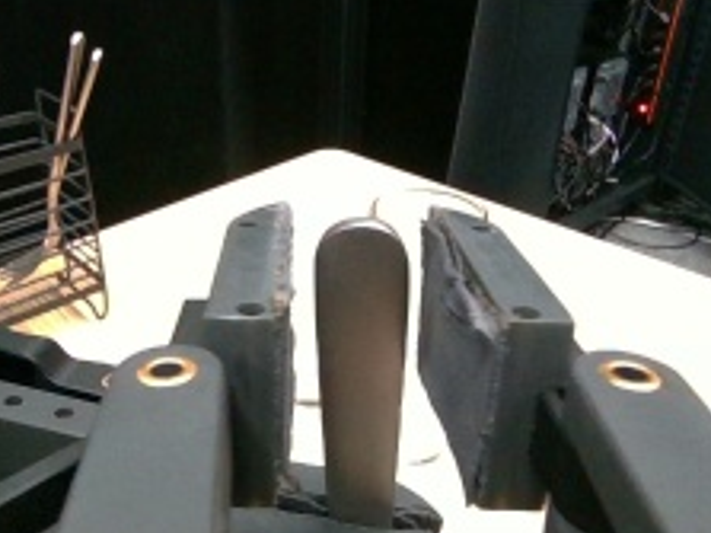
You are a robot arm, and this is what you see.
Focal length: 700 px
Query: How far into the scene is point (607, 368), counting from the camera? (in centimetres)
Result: roughly 7.4cm
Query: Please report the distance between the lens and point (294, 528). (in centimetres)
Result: roughly 11.1cm
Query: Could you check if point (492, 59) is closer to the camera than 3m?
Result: yes
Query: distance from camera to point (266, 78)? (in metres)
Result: roughly 1.532m
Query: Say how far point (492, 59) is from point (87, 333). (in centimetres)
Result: roughly 127.3cm
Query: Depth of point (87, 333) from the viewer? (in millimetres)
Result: roughly 455mm
